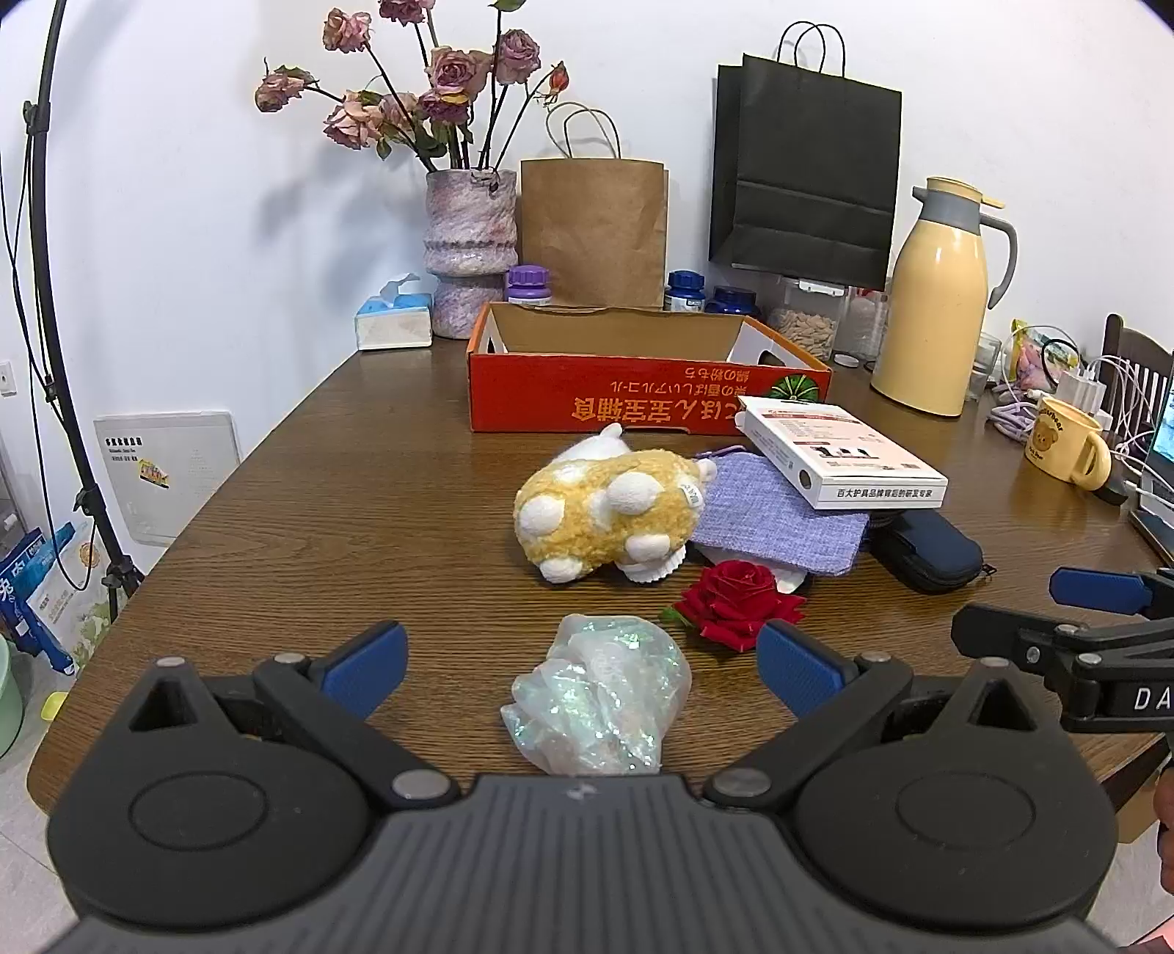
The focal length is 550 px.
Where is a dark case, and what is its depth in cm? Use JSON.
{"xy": [929, 551], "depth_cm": 29.5}
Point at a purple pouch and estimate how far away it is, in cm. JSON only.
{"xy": [778, 525], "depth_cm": 29.0}
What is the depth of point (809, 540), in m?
0.275
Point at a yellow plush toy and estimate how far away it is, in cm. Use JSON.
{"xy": [610, 514], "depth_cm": 25.9}
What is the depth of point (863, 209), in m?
0.633
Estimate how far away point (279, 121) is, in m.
0.626
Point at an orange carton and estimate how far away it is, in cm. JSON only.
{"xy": [632, 390], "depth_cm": 44.8}
